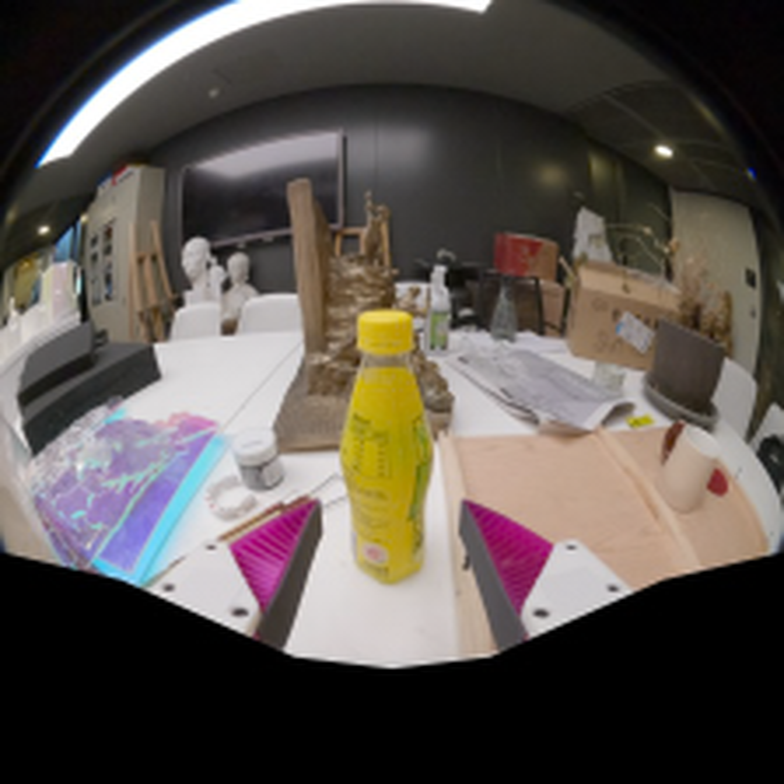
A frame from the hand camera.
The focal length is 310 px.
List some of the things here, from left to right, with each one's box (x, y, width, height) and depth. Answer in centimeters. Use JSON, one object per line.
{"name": "white chair", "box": [168, 301, 52, 42], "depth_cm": 145.4}
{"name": "white plaster bust", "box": [182, 238, 42, 66], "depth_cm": 184.4}
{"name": "white plaster bust", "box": [220, 252, 39, 70], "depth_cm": 203.2}
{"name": "small glass jar", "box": [231, 427, 53, 63], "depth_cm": 32.1}
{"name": "white chair", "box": [238, 294, 63, 38], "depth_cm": 135.2}
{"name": "brown wooden sculpture", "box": [276, 178, 179, 274], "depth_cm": 53.4}
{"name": "wooden board", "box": [287, 178, 45, 176], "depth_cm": 42.2}
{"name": "yellow bottle", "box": [340, 312, 94, 272], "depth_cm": 17.6}
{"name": "cardboard box", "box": [494, 231, 66, 49], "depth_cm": 181.4}
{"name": "cardboard box", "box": [539, 280, 25, 56], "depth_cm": 181.9}
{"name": "cardboard box", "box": [567, 262, 112, 109], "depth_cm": 69.4}
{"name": "small glass jar", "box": [592, 360, 34, 32], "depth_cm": 55.3}

